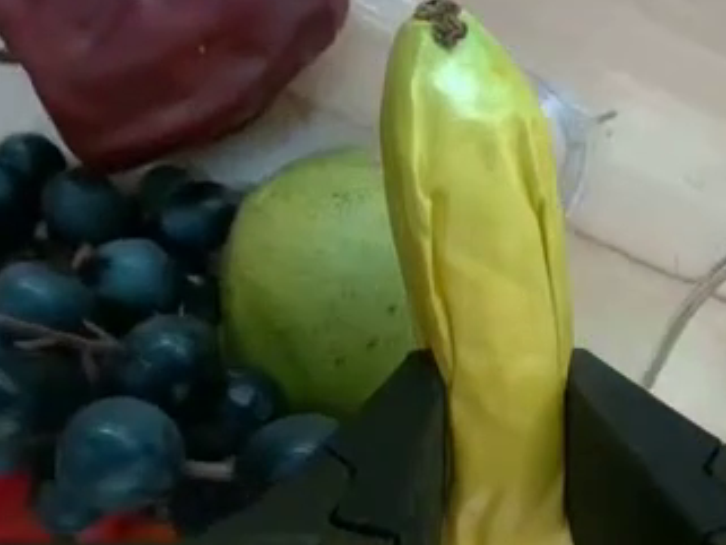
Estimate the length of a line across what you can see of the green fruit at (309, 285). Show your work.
Actual size ≈ 5.2 cm
Edge pixels: (285, 168), (336, 411)
Size in pixels = sqrt((336 - 285)^2 + (411 - 168)^2) = 248 px
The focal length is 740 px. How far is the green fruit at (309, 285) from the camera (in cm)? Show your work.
Distance = focal length * actual size / size in pixels = 740 * 5.2 / 248 = 15.5 cm
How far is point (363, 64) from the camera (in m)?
0.21
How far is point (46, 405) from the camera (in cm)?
11.9
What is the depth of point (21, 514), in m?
0.13
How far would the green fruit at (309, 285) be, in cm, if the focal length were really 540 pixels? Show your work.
Distance = focal length * actual size / size in pixels = 540 * 5.2 / 248 = 11.3 cm
